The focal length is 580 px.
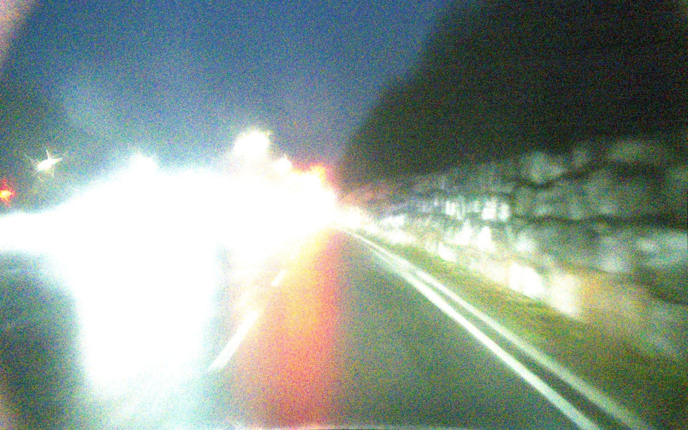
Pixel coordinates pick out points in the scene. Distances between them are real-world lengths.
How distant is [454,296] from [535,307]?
6.79ft

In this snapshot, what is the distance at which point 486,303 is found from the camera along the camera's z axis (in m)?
8.89

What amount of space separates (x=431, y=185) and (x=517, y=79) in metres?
6.24

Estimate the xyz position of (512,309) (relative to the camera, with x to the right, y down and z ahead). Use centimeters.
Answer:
(232, 133, 821)

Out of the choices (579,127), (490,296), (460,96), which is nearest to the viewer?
(490,296)

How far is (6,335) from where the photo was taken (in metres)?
7.16

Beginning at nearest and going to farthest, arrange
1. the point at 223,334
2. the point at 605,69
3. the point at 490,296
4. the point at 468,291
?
the point at 223,334
the point at 490,296
the point at 468,291
the point at 605,69

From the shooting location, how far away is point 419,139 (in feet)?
117

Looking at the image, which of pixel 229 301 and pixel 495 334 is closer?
pixel 495 334

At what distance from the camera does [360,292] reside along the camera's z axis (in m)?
10.6

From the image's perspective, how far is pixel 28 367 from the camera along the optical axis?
220 inches

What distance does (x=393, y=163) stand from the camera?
2081 inches

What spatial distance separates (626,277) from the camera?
668 centimetres

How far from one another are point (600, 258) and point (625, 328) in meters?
1.29

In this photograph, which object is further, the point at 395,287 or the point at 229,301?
the point at 395,287

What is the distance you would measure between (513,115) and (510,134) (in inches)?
52.0

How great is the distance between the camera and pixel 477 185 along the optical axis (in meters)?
13.9

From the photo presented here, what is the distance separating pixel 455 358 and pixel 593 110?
1207 cm

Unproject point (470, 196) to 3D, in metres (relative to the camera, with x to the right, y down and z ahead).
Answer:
(3.09, -0.36, 14.80)

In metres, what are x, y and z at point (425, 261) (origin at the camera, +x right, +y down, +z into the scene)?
(2.02, 1.27, 15.46)

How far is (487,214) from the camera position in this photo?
13.0 metres

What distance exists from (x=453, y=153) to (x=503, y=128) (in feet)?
24.1

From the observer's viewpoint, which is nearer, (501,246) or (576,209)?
(576,209)
